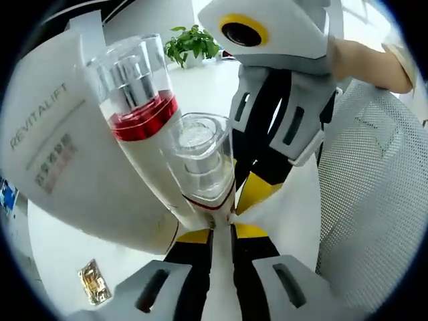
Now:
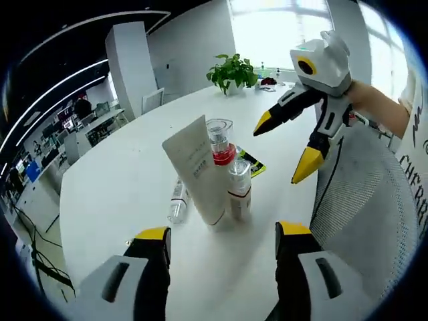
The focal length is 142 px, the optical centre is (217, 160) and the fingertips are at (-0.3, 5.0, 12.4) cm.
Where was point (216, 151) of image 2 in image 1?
[125, 111]
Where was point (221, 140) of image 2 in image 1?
[130, 79]
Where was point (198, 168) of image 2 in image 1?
[48, 159]
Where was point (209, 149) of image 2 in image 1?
[84, 103]
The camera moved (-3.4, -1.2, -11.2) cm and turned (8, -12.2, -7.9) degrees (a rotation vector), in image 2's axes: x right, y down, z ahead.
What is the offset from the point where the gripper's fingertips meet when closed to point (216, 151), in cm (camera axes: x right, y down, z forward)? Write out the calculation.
Same point in image 1: (125, 111)
Lens distortion: too large to triangulate
Estimated depth ≈ 18.0 cm
Right of the camera = (x - centre x) * depth / focal length = (216 - 217) * 18.0 / 142 = -0.1 cm
Down from the camera = (y - centre y) * depth / focal length = (151 - 160) * 18.0 / 142 = -1.1 cm
Offset = (right, down, depth) - fingertips = (-0.1, -1.1, 18.0) - (-0.3, 5.0, 12.4) = (0.2, -6.1, 5.6) cm
Between the fingers? no
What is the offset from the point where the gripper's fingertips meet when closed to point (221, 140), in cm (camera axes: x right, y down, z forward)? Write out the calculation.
Same point in image 1: (130, 79)
Lens distortion: too large to triangulate
Estimated depth ≈ 17.5 cm
Right of the camera = (x - centre x) * depth / focal length = (221 - 217) * 17.5 / 142 = 0.5 cm
Down from the camera = (y - centre y) * depth / focal length = (140 - 160) * 17.5 / 142 = -2.5 cm
Offset = (right, down, depth) - fingertips = (0.5, -2.5, 17.5) - (-0.3, 5.0, 12.4) = (0.8, -7.5, 5.1) cm
Between the fingers? no
